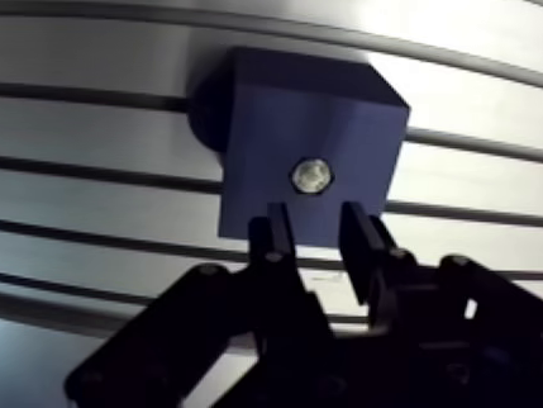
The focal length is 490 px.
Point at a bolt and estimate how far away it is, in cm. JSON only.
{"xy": [312, 175], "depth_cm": 20.8}
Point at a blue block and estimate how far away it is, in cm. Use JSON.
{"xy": [265, 122], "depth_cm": 19.7}
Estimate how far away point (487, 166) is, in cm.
28.1
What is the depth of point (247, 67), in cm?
21.5
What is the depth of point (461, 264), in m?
0.13
